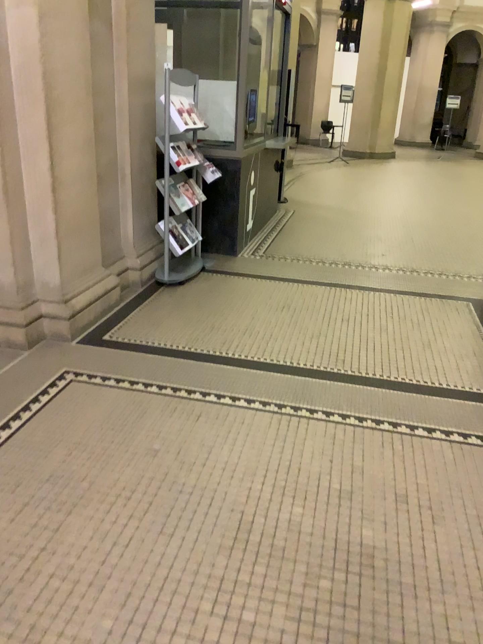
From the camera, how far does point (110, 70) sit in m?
3.55

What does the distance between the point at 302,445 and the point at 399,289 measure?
8.22ft

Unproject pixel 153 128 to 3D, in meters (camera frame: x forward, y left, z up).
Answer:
(4.26, 0.70, 1.49)

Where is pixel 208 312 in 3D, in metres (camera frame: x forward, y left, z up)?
(3.85, 0.23, 0.02)

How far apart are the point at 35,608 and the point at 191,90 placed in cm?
401

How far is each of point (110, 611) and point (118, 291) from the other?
2.71 m

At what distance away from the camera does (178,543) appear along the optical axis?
185cm

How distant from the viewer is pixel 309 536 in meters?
1.91

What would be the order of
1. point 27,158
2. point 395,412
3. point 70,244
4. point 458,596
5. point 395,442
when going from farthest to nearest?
point 70,244
point 27,158
point 395,412
point 395,442
point 458,596

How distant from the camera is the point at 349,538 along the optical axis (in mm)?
1903

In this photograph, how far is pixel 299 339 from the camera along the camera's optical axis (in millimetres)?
3469

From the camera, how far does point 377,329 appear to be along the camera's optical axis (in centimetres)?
369

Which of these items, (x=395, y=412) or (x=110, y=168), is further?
(x=110, y=168)

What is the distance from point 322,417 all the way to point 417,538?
810mm

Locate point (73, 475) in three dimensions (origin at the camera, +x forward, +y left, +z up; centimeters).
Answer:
(215, 68, -65)

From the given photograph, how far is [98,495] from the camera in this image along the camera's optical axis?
205cm

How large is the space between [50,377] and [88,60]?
1911 mm

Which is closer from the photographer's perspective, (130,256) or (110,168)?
(110,168)

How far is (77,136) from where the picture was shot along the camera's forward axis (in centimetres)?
322

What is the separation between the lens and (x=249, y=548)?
184 cm

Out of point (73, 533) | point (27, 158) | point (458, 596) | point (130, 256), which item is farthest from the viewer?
point (130, 256)

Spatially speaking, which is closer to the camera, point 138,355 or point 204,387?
point 204,387

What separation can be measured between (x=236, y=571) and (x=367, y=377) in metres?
1.55
